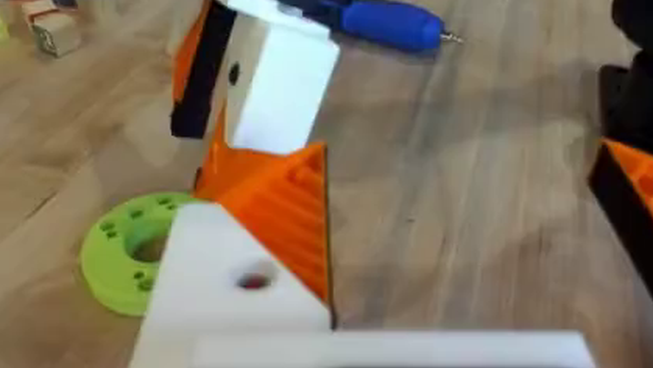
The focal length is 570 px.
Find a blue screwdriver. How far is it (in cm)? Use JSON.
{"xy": [398, 25], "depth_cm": 56.2}
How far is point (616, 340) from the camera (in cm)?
32.4
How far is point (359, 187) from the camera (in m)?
0.421
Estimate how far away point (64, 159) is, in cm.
43.9
